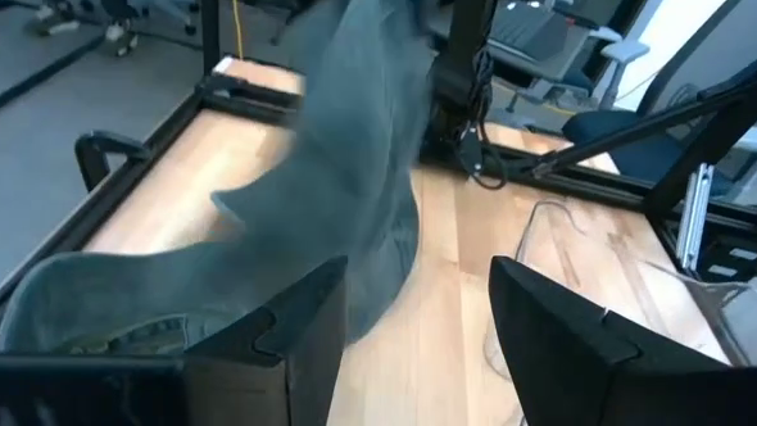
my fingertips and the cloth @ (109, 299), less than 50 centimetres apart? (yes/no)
Yes.
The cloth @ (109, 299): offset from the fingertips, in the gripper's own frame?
Left by 24.0 centimetres, down by 14.3 centimetres and forward by 20.0 centimetres.
